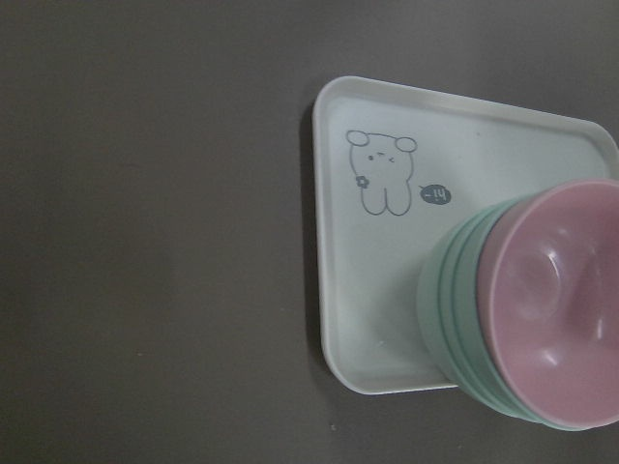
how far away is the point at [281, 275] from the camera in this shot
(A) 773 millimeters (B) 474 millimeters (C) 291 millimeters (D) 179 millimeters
C
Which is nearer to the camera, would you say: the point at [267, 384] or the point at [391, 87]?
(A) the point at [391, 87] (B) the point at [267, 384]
B
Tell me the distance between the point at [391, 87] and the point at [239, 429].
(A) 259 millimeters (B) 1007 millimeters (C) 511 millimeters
A
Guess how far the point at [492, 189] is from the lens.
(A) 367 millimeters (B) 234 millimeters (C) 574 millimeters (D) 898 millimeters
A
